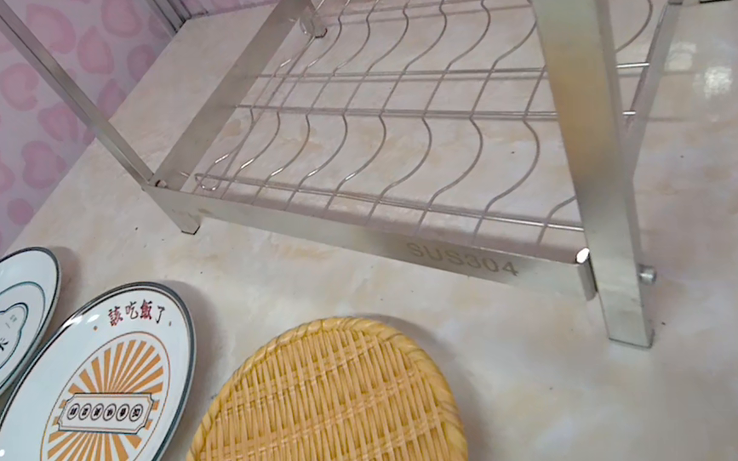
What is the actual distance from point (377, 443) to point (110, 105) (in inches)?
28.58

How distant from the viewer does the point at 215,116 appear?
20.80 inches

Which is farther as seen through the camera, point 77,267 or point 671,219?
point 77,267

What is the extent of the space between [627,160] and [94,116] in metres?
0.385

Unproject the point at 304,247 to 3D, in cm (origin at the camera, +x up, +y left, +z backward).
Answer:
(-1.2, 5.4, -45.8)

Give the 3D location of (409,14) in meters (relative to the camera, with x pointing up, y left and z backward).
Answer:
(0.212, -0.040, -0.595)

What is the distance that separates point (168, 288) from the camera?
18.06 inches

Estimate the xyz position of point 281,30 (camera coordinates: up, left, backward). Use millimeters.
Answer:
(197, 94, -586)

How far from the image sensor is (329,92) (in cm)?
57.2

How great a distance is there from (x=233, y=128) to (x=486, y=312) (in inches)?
14.33

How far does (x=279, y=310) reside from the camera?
1.412 ft

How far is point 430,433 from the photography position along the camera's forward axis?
1.028 feet

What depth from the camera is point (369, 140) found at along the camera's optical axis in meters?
0.501

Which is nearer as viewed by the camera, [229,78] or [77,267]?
[229,78]

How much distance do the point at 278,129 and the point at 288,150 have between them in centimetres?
3.9

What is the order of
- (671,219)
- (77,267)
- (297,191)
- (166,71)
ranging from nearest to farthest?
1. (671,219)
2. (297,191)
3. (77,267)
4. (166,71)

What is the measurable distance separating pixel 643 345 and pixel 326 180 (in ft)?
0.894

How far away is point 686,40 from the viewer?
1.383ft

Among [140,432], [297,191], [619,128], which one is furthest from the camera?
[297,191]

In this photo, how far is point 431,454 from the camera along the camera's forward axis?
0.307 meters

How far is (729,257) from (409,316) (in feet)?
0.583

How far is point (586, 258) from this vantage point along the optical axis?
0.278 m

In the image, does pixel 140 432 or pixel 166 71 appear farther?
pixel 166 71
